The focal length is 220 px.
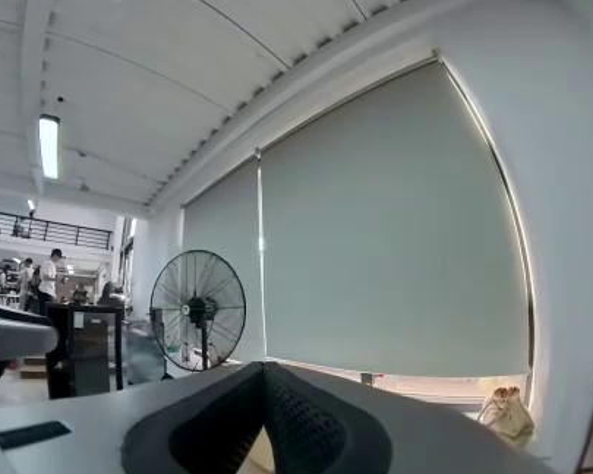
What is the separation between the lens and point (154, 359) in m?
2.250

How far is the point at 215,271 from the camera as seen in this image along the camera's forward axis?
4.382ft

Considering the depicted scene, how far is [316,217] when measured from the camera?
1.598m

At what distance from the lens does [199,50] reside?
132.6cm

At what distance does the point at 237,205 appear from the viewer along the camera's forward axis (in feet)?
7.236

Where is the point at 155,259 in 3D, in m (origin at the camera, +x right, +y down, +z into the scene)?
(-2.223, 0.342, 3.089)

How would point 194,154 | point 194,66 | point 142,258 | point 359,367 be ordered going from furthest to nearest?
point 142,258
point 194,154
point 194,66
point 359,367

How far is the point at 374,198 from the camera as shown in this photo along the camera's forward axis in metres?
1.363

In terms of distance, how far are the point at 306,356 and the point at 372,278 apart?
2.306 feet

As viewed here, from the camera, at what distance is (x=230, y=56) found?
1440mm

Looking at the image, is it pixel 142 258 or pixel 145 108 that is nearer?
pixel 145 108

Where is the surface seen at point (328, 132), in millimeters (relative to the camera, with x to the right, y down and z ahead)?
(260, -809, 1661)

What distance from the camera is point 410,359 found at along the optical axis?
1.051 meters

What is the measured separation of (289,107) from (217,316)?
169.9cm

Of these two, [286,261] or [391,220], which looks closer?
[391,220]

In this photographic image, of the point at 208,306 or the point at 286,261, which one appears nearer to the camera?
the point at 208,306

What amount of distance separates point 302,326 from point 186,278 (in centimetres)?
86.2

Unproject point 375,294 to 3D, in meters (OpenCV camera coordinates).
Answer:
(0.463, 0.329, 1.248)

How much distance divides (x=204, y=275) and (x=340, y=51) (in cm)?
182.4

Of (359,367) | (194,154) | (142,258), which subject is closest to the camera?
(359,367)

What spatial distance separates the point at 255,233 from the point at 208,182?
113.6cm

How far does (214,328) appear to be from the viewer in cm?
128.3

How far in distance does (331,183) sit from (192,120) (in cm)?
160.2
